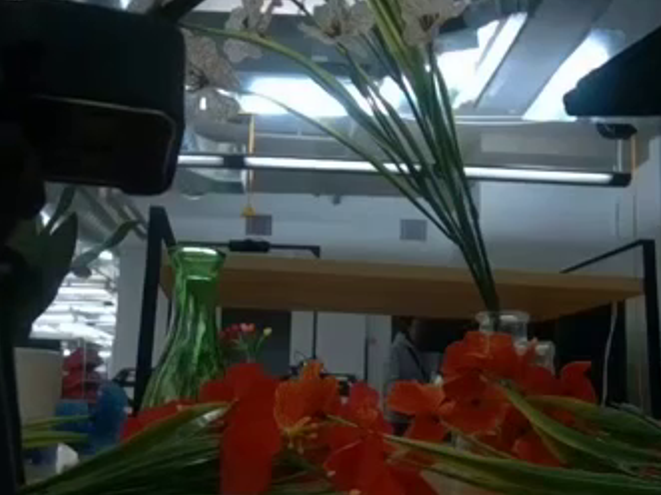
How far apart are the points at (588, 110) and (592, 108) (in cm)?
0.2
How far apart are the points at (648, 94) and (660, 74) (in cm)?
0.8
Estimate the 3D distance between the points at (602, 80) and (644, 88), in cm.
1.7
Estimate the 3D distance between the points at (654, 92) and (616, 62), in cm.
2.0
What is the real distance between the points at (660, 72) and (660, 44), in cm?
1.0
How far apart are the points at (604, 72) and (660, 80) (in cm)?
2.1
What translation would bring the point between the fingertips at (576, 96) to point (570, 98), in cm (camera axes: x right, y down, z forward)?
0.3, -0.4, 1.4
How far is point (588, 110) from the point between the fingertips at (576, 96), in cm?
1.7
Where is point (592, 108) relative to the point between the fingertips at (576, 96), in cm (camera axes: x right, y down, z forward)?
1.3, 0.1, 1.2
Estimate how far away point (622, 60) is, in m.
0.266
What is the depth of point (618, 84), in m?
0.269
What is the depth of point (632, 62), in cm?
26.5
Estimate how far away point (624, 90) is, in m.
0.269
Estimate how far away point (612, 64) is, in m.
0.268
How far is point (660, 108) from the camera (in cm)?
30.2
